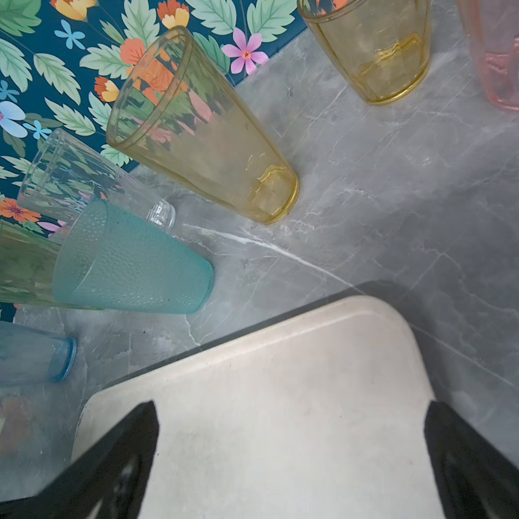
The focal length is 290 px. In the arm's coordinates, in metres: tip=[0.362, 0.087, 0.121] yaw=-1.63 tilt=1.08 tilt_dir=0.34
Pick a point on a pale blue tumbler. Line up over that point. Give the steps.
Pale blue tumbler: at (124, 267)
Where the gripper would land: (384, 415)
Offset right in the image ≈ -0.154 m
Offset up in the image ≈ 0.094 m
Image right, in the arm's axes = (cos(yaw), sin(yaw)) = (cos(-1.63), sin(-1.63)) = (-0.059, -0.998)
Image up, in the arm's axes = (-sin(yaw), cos(yaw)) = (0.998, -0.059)
Move = offset right * image right + offset up * image up = -0.154 * (-0.059, -0.998) + 0.094 * (0.998, -0.059) = (0.103, 0.148) m
Goal = tip + move = (0.362, 0.087) + (0.103, 0.148) = (0.465, 0.235) m
Distance to move = sqrt(0.103^2 + 0.148^2) = 0.180 m
Lined up before moving (within 0.02 m)? 0.180 >= 0.02, so no
